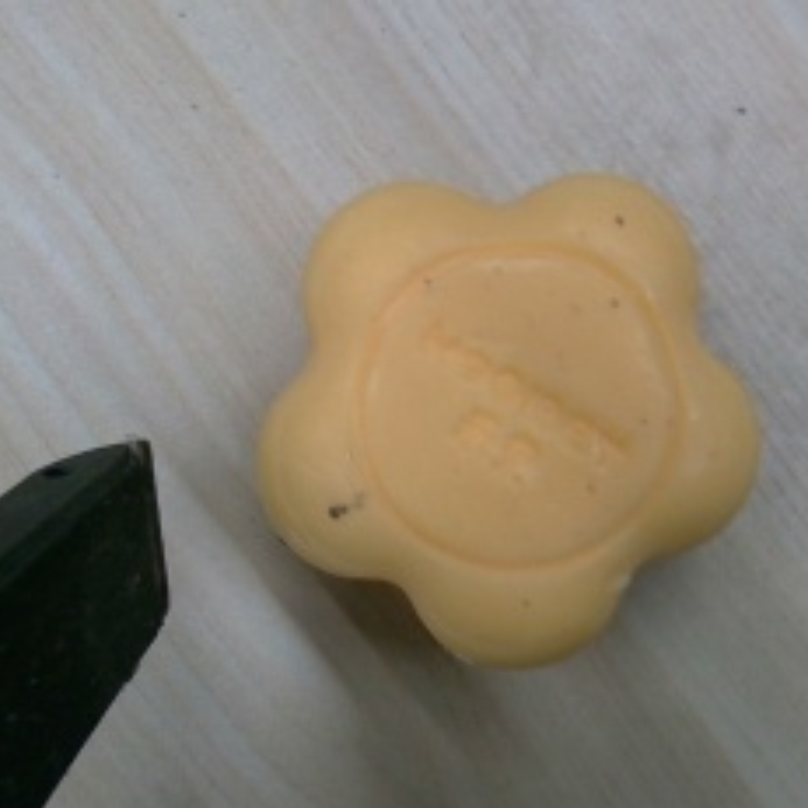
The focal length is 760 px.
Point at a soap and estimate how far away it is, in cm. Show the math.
Position in the image: (508, 438)
Edges: (265, 433), (754, 412)
Apparent span = √((754 - 265)² + (433 - 412)²) = 489 px
Real span ≈ 6.0 cm
Depth = focal length × real span / apparent span = 760 × 6.0 / 489 = 9.3 cm
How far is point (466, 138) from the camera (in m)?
0.124
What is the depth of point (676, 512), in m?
0.092
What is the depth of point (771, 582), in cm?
12.8
